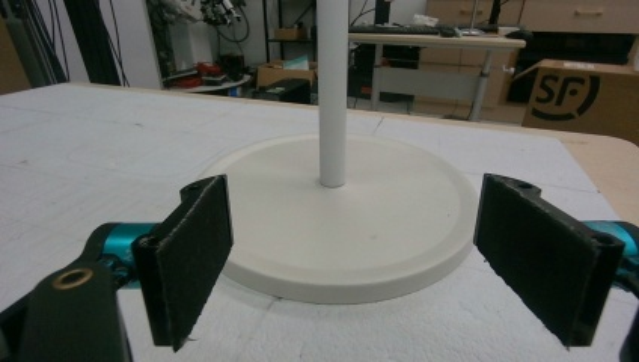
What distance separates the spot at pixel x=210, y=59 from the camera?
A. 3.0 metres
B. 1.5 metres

A

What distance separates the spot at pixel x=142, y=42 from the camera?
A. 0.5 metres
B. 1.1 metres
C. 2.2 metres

C

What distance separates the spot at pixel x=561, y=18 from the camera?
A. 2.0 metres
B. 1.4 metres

A

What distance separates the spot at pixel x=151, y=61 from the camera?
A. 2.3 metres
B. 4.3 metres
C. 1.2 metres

A

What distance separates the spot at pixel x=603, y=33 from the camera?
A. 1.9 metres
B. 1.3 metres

A

